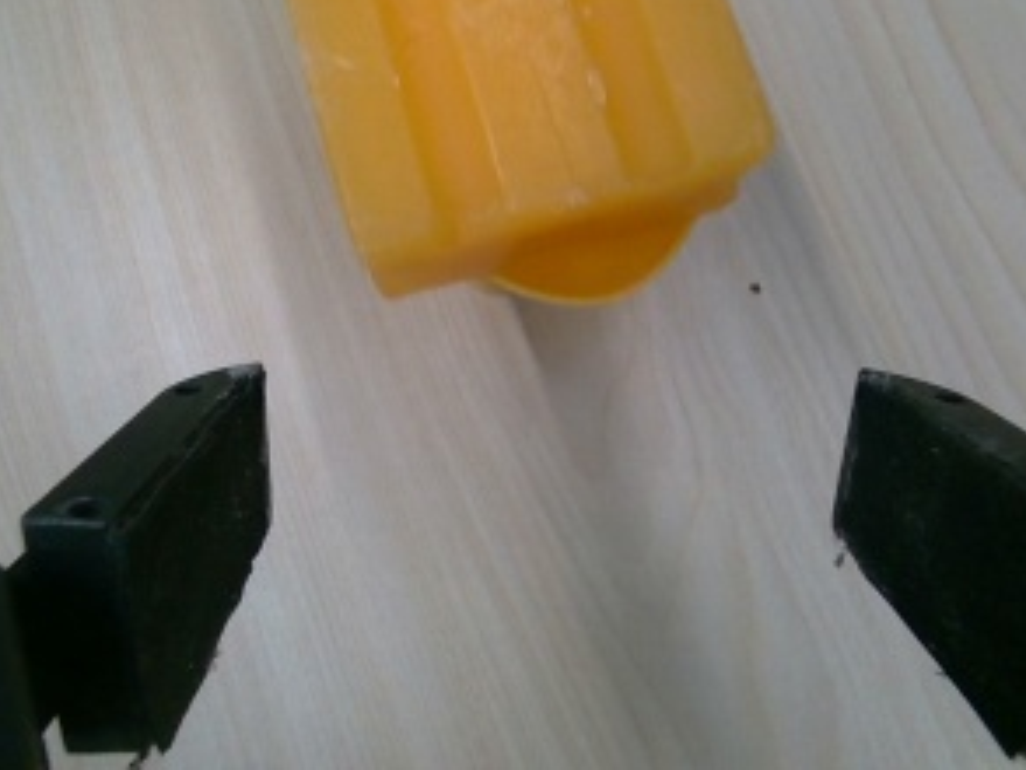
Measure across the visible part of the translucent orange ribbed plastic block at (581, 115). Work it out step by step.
Physical span ≈ 7.0 cm
Opposite edges: (320, 115), (765, 115)
Span in pixels = 765 - 320 = 445 px
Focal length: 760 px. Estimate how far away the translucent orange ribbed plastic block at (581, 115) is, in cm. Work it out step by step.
Distance = focal length × physical span / span in pixels = 760 × 7.0 / 445 = 12.0 cm
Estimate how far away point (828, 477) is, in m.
0.194
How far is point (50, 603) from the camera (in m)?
0.063
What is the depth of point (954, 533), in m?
0.076
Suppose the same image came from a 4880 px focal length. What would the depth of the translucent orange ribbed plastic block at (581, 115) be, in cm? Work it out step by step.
Distance = focal length × physical span / span in pixels = 4880 × 7.0 / 445 = 76.8 cm
